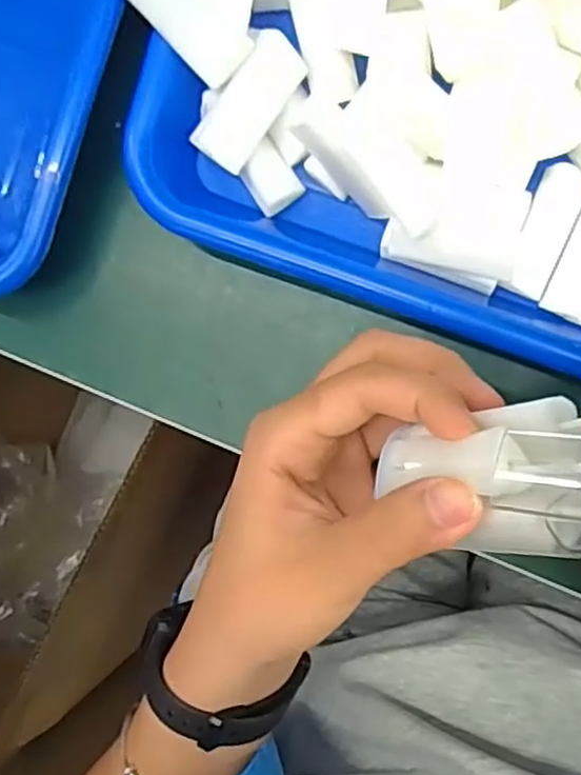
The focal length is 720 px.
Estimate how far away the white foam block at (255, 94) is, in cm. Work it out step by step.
Edge pixels: (289, 41), (209, 159)
Physical size ≈ 5.1 cm
Size in the image = sqrt((289 - 209)^2 + (159 - 41)^2) = 143 px
Depth = focal length * physical size / size in the image = 720 * 5.1 / 143 = 25.7 cm
